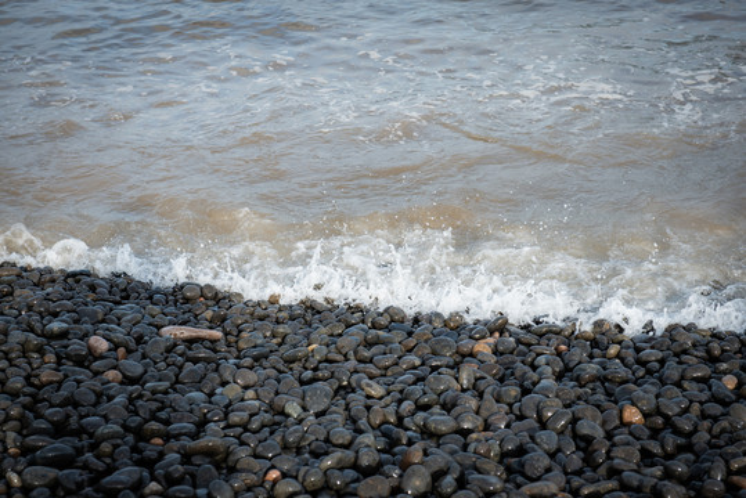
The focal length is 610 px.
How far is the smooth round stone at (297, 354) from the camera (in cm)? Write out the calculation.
Edges: (281, 358), (310, 351)
Actual size: about 21.1 cm
Size in the image = sqrt((310 - 281)^2 + (358 - 351)^2) = 30 px
Depth = focal length * actual size / size in the image = 610 * 21.1 / 30 = 429.0 cm
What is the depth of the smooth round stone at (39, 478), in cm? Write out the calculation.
Edges: (20, 478), (58, 473)
Actual size: about 19.8 cm
Size in the image = sqrt((58 - 20)^2 + (478 - 473)^2) = 38 px
Depth = focal length * actual size / size in the image = 610 * 19.8 / 38 = 317.8 cm
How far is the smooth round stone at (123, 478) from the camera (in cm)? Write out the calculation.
Edges: (98, 486), (143, 476)
Actual size: about 23.6 cm
Size in the image = sqrt((143 - 98)^2 + (486 - 476)^2) = 46 px
Depth = focal length * actual size / size in the image = 610 * 23.6 / 46 = 313.0 cm
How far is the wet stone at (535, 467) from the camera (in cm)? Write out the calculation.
Edges: (520, 467), (550, 467)
Actual size: about 16.0 cm
Size in the image = 550 - 520 = 30 px
Depth = focal length * actual size / size in the image = 610 * 16.0 / 30 = 325.3 cm
